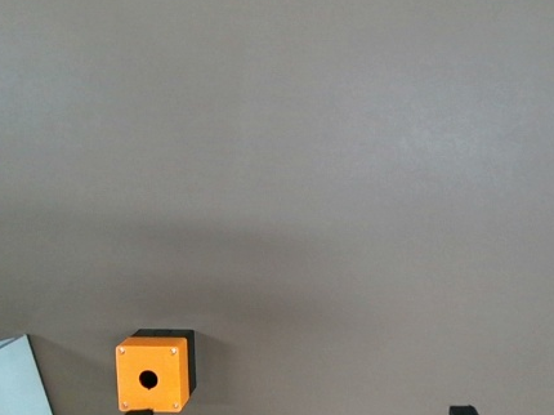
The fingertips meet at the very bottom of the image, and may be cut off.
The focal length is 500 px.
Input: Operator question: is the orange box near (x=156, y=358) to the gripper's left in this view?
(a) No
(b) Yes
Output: (b)
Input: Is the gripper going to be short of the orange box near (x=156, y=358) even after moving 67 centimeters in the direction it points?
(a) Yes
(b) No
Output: (b)
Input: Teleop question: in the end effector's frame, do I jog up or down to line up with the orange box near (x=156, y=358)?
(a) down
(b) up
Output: (a)
